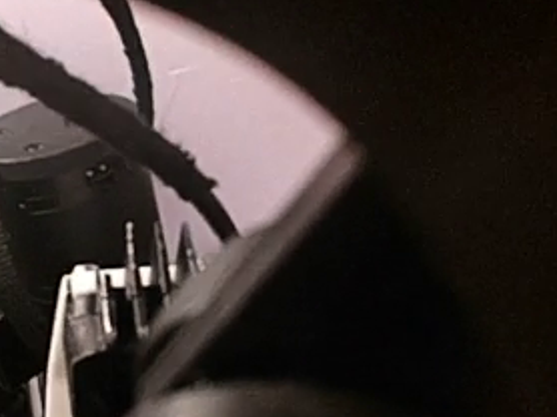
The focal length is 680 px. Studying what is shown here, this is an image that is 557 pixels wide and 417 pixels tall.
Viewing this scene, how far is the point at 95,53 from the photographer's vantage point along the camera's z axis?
2.343 ft

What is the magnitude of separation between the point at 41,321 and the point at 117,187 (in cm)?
5.3

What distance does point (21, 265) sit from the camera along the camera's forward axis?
20.1 cm

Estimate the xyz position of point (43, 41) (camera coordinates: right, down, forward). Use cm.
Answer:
(-24.7, -18.6, 68.9)

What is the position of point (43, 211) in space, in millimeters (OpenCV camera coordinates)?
(-69, 0, 193)

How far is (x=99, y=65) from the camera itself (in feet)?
2.364

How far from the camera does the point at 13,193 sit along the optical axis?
19.1 centimetres

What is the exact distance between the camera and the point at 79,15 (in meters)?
0.694

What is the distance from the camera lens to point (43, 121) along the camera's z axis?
0.714 ft

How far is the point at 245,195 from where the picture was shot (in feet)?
2.714

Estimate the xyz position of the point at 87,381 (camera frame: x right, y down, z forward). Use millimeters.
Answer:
(-34, 31, 116)

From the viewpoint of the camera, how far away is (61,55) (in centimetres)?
70.1

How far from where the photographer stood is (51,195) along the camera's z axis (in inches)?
7.55
